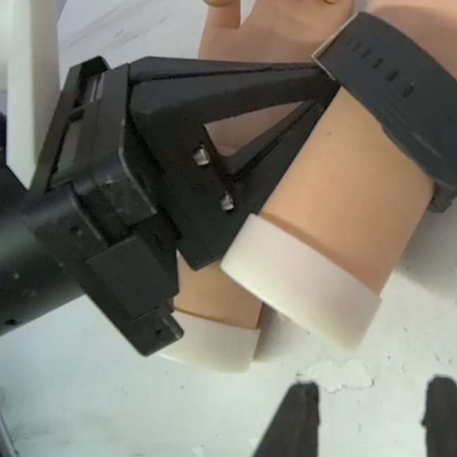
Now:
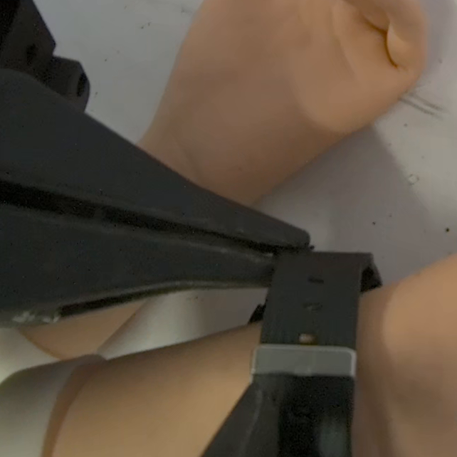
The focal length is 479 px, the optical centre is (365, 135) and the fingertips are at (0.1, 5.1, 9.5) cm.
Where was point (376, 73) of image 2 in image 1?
[323, 14]
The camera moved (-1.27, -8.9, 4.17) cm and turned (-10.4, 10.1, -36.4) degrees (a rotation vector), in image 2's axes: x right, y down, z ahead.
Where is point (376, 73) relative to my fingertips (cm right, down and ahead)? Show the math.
Same point in image 1: (323, 14)
Lens distortion: small
Corrected for the turn = (323, 14) rotated by (10.4, -10.1, 36.4) degrees = (352, -110)
Parallax in y = -110 - 73 = -183 px
Pixels from centre = -110 - 135 = -245 px
Depth = (focal length · move down - pixels from centre · move ahead) / parallax = (479 · (-8.9) - (-245) · 4.17) / (-183) = (-4263.1 - (-1021.65)) / (-183) = -3241.45 / (-183) = 17.7 cm
Right of the camera ≈ 0.4 cm
Down from the camera ≈ -2.1 cm
From the fingertips = (right, down, depth) - fingertips = (0.4, -2.1, 17.7) - (0.1, 5.1, 9.5) = (0.3, -7.2, 8.2) cm
If I closed now, would that point be between the fingertips? no
